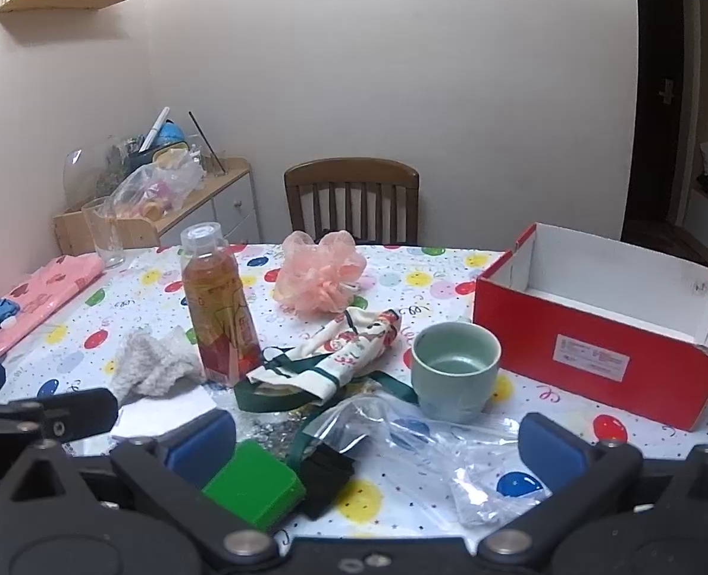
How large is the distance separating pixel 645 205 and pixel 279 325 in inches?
120.96

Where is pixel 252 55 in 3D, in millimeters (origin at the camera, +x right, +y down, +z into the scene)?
(-336, -756, 1272)

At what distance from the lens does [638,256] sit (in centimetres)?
50.8

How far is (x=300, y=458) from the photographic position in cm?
35.8

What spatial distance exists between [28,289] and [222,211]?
614 millimetres

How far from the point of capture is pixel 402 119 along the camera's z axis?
130.6 centimetres

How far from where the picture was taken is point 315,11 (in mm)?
1179

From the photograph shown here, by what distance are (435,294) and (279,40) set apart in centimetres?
105.6

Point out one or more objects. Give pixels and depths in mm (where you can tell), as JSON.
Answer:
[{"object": "bath puff", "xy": [319, 278], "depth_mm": 588}, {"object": "printed cloth", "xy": [331, 358], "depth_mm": 436}, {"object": "cup", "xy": [454, 370]}, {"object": "red box", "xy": [598, 346], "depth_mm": 387}]

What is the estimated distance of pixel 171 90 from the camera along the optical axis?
1.360 metres

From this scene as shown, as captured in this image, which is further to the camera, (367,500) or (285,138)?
(285,138)

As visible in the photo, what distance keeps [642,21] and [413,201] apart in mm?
2408

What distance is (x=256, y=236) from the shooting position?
1.518 m

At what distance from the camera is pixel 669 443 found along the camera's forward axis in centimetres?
34.6

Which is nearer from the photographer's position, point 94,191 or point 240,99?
point 94,191

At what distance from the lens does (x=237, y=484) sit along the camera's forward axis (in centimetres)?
33.0

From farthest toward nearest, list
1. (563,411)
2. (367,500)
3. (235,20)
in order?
(235,20) > (563,411) > (367,500)

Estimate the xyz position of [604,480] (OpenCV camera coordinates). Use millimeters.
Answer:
(50, 38, 72)
